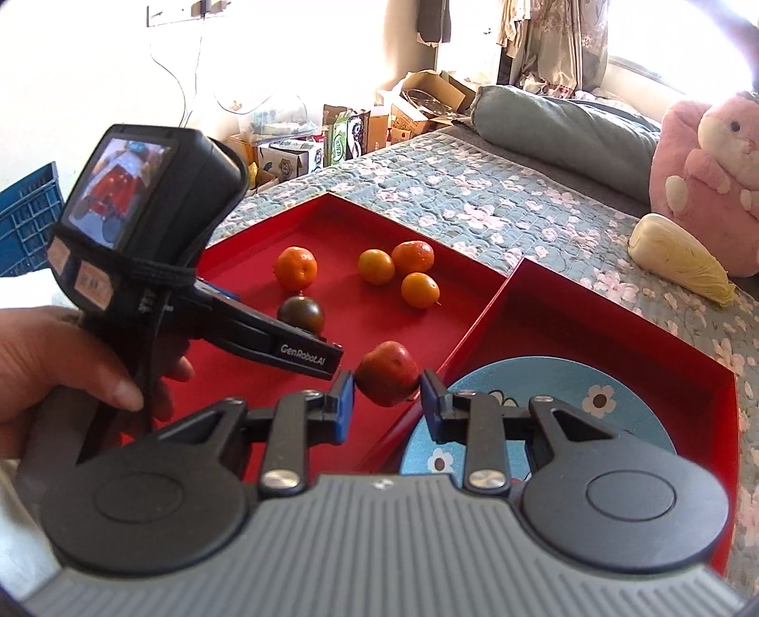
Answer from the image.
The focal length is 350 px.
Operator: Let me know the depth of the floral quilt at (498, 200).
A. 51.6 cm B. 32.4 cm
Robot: A
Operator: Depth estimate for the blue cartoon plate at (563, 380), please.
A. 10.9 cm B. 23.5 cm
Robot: B
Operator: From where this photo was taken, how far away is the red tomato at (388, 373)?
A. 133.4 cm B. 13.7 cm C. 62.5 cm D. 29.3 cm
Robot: B
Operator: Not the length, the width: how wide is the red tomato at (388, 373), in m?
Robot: 0.025 m.
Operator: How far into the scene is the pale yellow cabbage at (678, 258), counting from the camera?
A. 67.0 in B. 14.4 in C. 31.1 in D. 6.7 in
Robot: B
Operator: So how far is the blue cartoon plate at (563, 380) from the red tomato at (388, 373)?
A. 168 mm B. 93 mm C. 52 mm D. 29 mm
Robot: A
